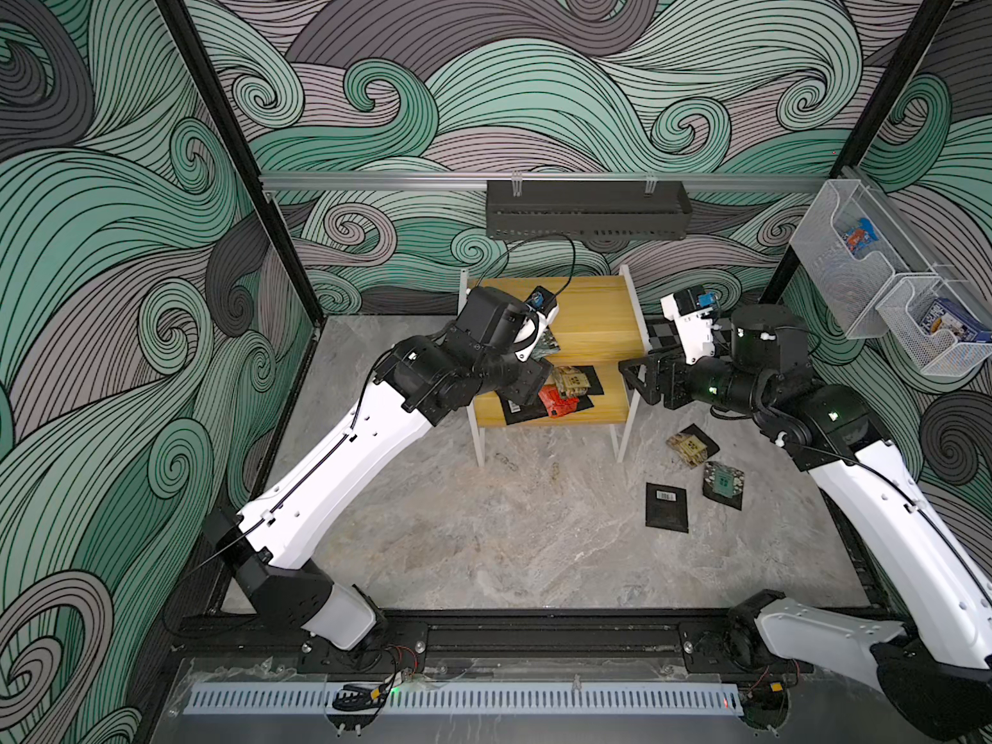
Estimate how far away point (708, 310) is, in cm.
57.0
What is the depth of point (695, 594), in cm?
80.4
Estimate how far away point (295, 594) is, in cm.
42.0
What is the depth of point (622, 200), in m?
0.97
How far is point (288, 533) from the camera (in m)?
0.40
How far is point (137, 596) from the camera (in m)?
0.69
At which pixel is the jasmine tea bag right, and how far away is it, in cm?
(724, 484), 92.9 cm
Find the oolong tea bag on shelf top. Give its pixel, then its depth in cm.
(688, 449), 97.6 cm
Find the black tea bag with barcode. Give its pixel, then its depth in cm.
(666, 506), 90.5 cm
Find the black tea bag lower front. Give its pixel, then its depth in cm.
(538, 409), 85.2 cm
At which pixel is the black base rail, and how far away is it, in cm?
(548, 643), 75.9 cm
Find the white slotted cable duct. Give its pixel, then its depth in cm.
(607, 696), 71.0 cm
